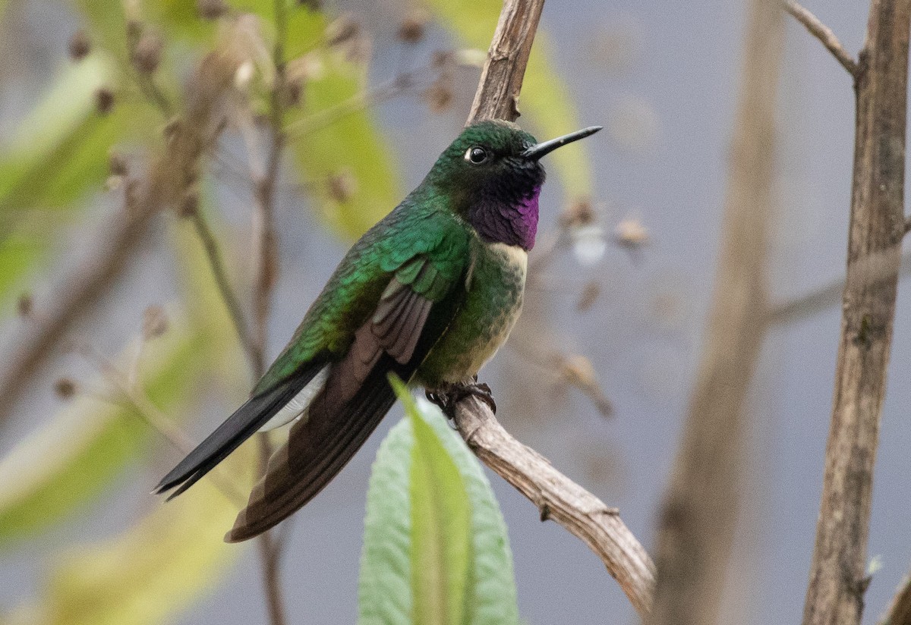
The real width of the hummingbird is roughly 1.4in.
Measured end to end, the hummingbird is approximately 3.9in.
